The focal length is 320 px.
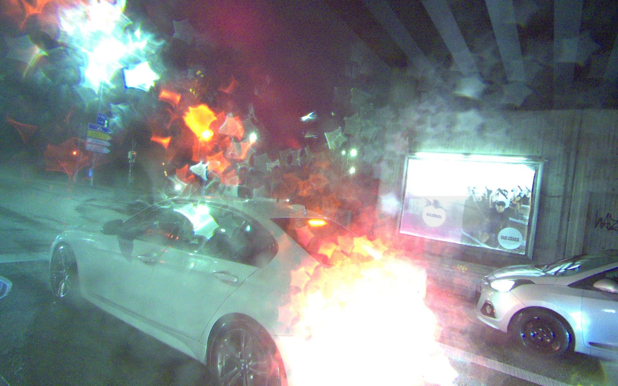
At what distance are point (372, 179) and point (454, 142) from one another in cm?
672

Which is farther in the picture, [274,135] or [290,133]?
[290,133]

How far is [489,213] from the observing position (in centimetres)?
958

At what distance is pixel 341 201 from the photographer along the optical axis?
618 inches

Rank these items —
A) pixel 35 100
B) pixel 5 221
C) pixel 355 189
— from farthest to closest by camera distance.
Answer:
pixel 35 100 > pixel 355 189 > pixel 5 221

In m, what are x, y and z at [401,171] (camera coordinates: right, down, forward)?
(3.16, -1.01, 10.97)

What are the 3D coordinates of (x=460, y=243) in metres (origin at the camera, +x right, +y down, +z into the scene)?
(4.68, 1.24, 9.90)

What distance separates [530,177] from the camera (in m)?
9.11

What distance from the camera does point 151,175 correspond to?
159 feet

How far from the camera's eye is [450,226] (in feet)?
33.1

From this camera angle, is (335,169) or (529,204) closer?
(529,204)

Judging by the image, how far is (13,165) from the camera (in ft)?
138

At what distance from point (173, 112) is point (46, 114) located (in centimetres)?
2366

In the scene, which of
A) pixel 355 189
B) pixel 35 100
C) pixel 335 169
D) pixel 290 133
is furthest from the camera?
pixel 35 100

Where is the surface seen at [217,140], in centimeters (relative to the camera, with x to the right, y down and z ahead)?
(-370, -236, 1263)

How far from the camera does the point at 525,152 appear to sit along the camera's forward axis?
30.4ft

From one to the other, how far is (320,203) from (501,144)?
9211 mm

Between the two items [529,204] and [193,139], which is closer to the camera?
[529,204]

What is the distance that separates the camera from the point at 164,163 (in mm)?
50996

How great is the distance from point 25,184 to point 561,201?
26247mm

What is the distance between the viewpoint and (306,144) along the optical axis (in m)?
28.9

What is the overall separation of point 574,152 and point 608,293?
6.78m

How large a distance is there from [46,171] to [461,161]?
164 feet
